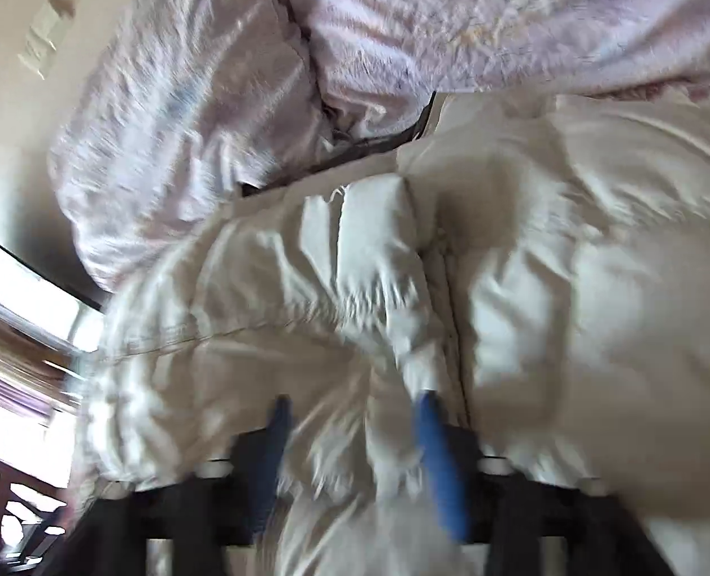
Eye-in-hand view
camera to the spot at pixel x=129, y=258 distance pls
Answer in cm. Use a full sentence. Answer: Along the camera's viewing axis, the spot at pixel x=129, y=258 is 50.7cm out.
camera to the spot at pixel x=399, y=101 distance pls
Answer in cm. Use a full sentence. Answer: From the lens, the spot at pixel x=399, y=101 is about 28.2cm away.
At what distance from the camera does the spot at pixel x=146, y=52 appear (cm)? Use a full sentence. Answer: The estimated depth of the spot at pixel x=146, y=52 from the camera is 28.2cm.
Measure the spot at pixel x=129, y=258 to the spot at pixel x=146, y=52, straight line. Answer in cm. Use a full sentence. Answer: The spot at pixel x=129, y=258 and the spot at pixel x=146, y=52 are 35.0cm apart.
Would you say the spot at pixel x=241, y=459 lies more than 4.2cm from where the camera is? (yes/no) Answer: yes
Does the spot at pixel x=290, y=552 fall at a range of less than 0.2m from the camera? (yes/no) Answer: yes
